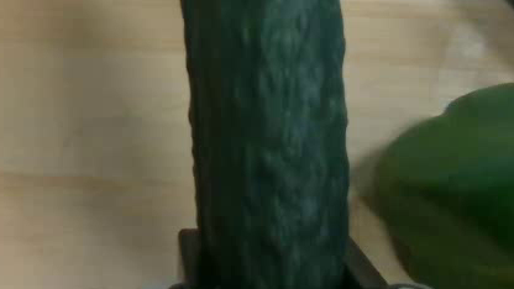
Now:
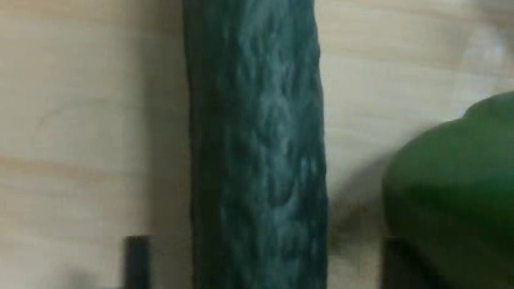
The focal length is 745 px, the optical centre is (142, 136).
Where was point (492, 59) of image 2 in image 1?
[473, 55]
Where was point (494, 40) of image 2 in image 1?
[474, 36]
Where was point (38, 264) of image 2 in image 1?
[73, 267]
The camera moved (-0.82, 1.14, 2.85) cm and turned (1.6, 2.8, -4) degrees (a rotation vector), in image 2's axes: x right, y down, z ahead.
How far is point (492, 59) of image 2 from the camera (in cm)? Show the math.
Same point in image 1: (473, 55)
Lens distortion: small
Corrected for the turn = (473, 55) rotated by (-1.6, -2.8, 4) degrees = (434, 99)
Parallax in x = 434 − 492 = -58 px
Pixels from centre = 434 − 142 = 292 px
Depth = (focal length × move right − pixels from centre × move ahead) ÷ parallax = (745 × (-0.82) − 292 × 2.85) ÷ (-58) = (-610.9 − 832.2) ÷ (-58) = -1443.1 ÷ (-58) = 24.9 cm
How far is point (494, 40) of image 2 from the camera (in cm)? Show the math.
Same point in image 1: (474, 36)
Lens distortion: small
Corrected for the turn = (474, 36) rotated by (-1.6, -2.8, 4) degrees = (436, 80)
Parallax in x = 436 − 494 = -58 px
Pixels from centre = 436 − 142 = 294 px
Depth = (focal length × move right − pixels from centre × move ahead) ÷ parallax = (745 × (-0.82) − 294 × 2.85) ÷ (-58) = (-610.9 − 837.9) ÷ (-58) = -1448.8 ÷ (-58) = 25.0 cm
